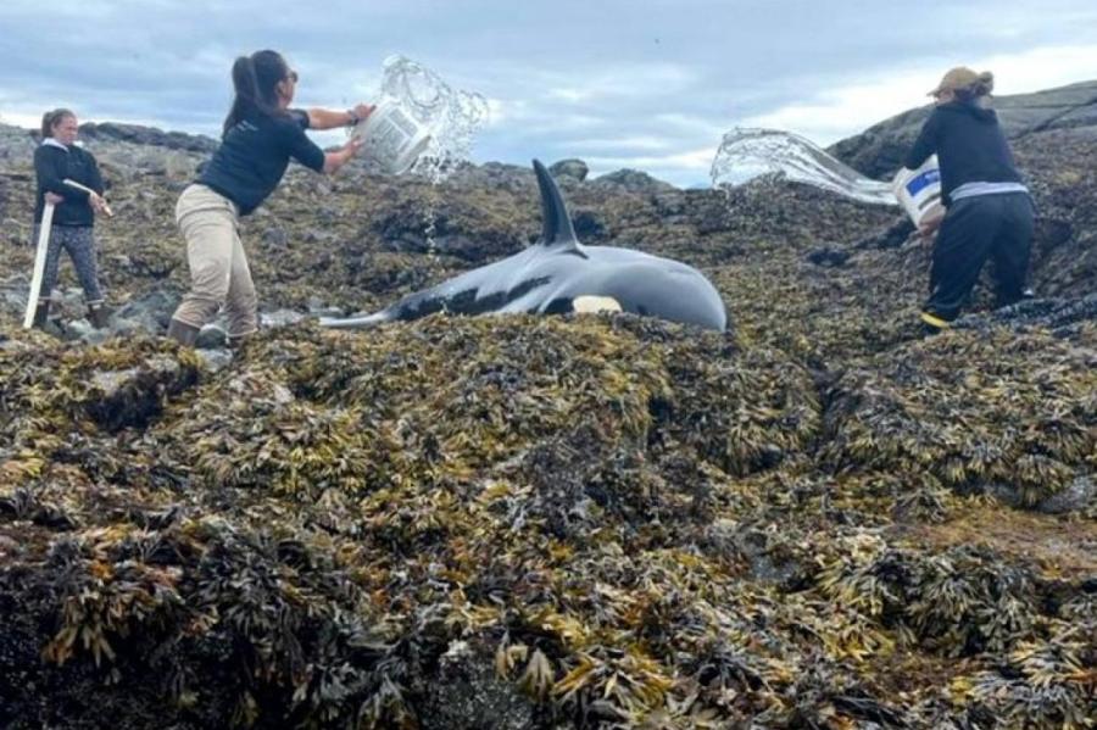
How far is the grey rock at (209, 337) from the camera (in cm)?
744.9
